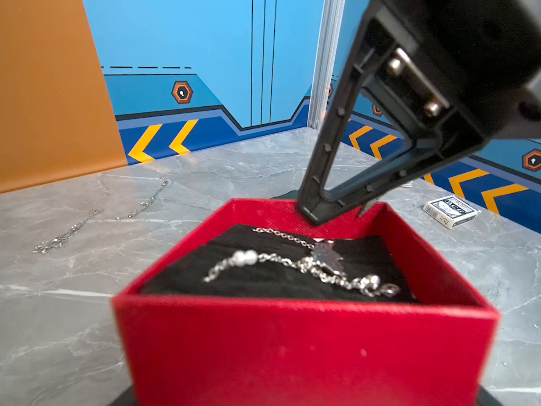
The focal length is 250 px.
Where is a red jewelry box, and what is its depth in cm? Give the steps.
Position in the image: (189, 373)
Opposite edges: (112, 300), (498, 320)
Size in the image = sqrt((498 - 112)^2 + (320 - 300)^2) = 387 px
Actual size ≈ 8.0 cm
Distance = focal length * actual size / size in the image = 250 * 8.0 / 387 = 5.2 cm
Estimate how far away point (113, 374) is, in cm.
21.9
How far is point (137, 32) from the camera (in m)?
0.439
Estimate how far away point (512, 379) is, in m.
0.270
